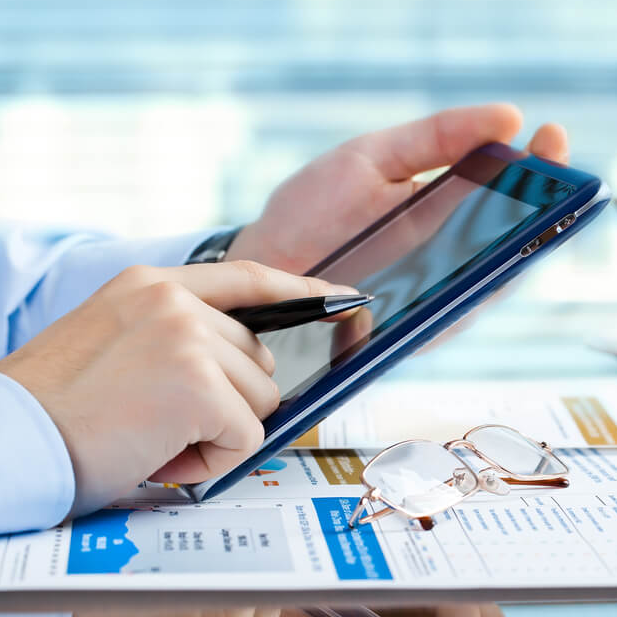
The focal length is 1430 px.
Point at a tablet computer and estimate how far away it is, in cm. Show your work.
Position in the image: (421, 279)
Opposite edges: (187, 489), (562, 165)
Span in pixels = √((562 − 187)² + (489 − 165)²) = 496 px
Real span ≈ 19.4 cm
Depth = focal length × real span ÷ span in pixels = 1430 × 19.4 ÷ 496 = 55.9 cm
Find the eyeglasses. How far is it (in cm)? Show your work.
Position in the image: (451, 476)
Opposite edges: (361, 496), (553, 452)
Span in pixels = √((553 − 361)² + (496 − 452)²) = 197 px
Real span ≈ 7.4 cm
Depth = focal length × real span ÷ span in pixels = 1430 × 7.4 ÷ 197 = 53.7 cm
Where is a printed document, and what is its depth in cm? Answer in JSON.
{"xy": [463, 549], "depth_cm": 48.3}
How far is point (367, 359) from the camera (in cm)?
52.4
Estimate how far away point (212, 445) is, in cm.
52.2
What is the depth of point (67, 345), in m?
0.528
